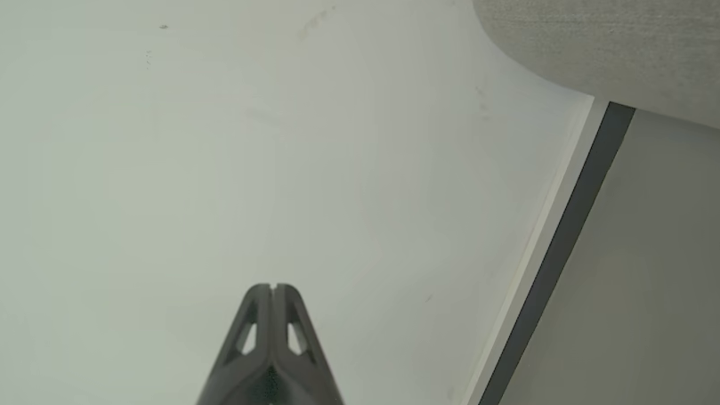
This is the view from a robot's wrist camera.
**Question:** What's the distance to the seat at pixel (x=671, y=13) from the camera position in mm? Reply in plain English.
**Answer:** Approximately 216 mm.

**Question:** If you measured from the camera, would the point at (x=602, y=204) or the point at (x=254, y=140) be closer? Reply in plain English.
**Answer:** That's the point at (x=254, y=140).

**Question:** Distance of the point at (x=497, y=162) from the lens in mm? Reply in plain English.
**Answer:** Close to 617 mm.

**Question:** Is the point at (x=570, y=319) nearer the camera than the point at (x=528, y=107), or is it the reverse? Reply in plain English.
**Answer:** That's the point at (x=528, y=107).

